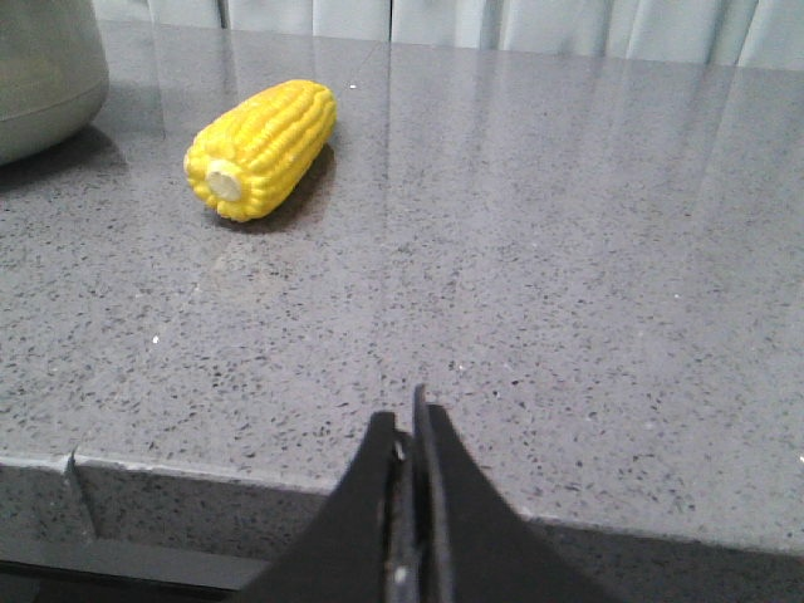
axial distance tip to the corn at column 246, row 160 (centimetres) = 19.5
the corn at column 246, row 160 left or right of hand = left
